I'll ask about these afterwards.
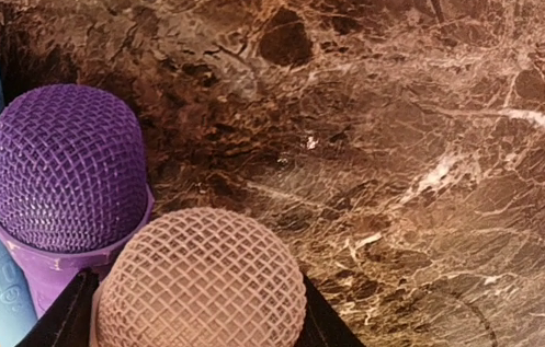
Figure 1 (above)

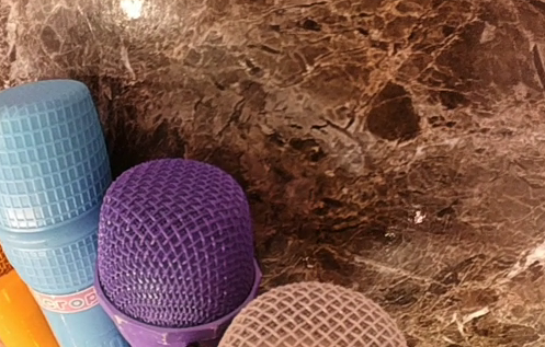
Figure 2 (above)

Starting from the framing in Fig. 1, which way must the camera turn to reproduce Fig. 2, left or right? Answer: left
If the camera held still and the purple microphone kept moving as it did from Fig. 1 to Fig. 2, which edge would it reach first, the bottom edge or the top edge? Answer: the bottom edge
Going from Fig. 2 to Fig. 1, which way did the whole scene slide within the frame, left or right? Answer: left
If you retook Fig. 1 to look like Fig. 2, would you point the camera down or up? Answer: up
